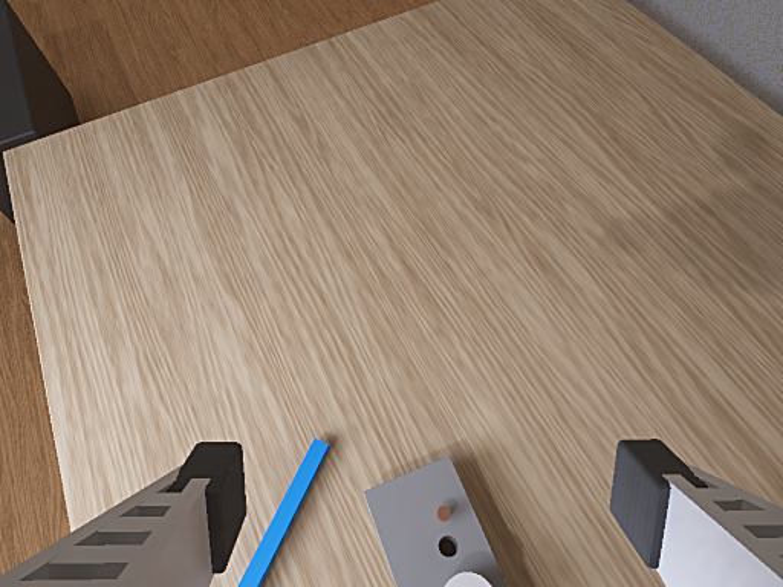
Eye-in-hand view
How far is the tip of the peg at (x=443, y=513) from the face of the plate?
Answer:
0.009 m
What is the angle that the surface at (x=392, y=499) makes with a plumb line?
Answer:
90 deg
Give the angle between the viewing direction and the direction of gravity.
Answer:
31 deg
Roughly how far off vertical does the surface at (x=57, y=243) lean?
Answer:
90 deg
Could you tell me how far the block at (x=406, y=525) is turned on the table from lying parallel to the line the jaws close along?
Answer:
69 deg
